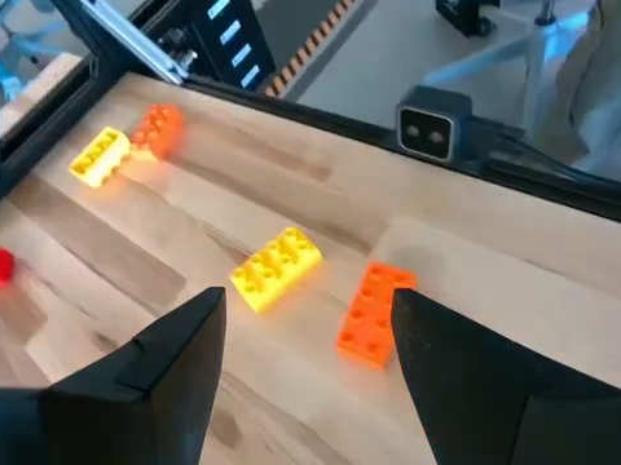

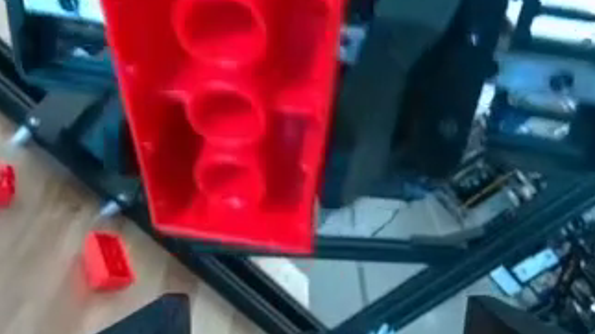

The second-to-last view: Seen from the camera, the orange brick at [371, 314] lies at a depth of 0.27m.
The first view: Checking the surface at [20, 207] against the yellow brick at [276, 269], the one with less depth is the yellow brick at [276, 269].
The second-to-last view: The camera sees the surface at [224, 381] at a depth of 0.29m.
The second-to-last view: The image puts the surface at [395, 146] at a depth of 0.35m.
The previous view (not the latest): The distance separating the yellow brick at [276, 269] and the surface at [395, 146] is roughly 0.14m.
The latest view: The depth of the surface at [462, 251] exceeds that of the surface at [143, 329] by 0.55m.
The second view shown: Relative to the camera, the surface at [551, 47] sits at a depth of 0.19m.
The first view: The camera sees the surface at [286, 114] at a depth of 0.41m.
